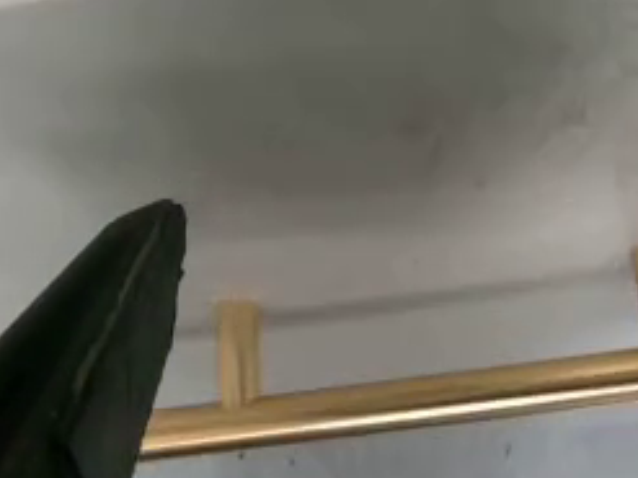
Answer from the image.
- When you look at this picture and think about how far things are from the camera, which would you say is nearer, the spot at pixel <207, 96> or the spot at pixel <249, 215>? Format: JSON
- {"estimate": "spot at pixel <207, 96>"}
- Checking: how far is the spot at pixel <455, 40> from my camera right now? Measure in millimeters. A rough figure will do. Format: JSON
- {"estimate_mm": 139}
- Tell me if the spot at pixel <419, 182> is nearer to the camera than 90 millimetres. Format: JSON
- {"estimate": false}
